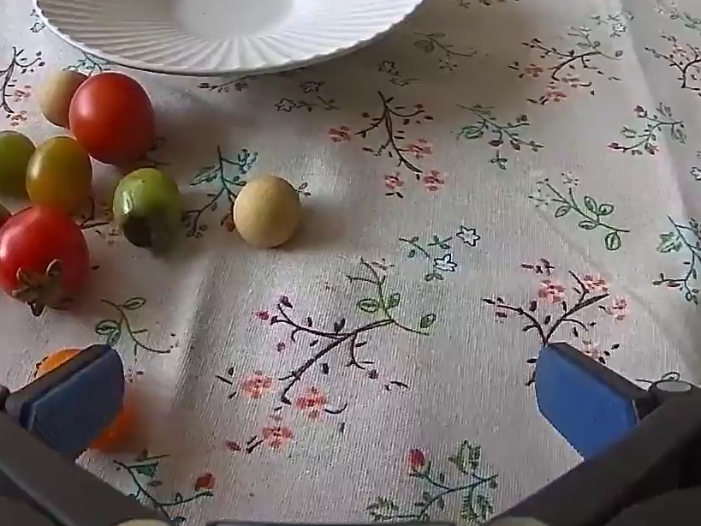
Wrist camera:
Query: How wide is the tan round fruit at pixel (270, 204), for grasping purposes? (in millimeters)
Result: 25 mm
